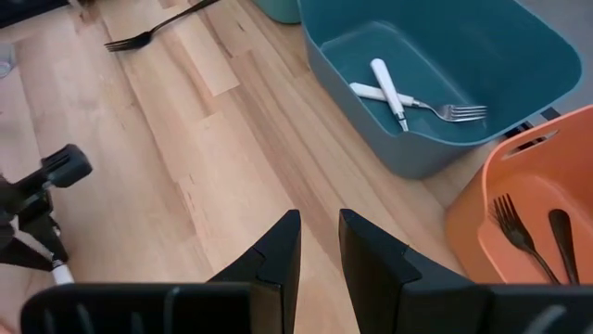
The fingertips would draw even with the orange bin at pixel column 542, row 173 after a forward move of 220 millimetres.
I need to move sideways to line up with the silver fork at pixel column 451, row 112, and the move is 192 millimetres to the right.
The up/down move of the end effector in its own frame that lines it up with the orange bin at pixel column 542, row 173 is 68 millimetres down.
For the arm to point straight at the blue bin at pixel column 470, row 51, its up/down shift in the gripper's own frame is 62 millimetres up.
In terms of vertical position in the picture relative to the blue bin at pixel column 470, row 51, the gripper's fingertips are further down.
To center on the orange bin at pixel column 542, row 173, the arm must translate right.
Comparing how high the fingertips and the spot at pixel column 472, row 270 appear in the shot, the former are higher.
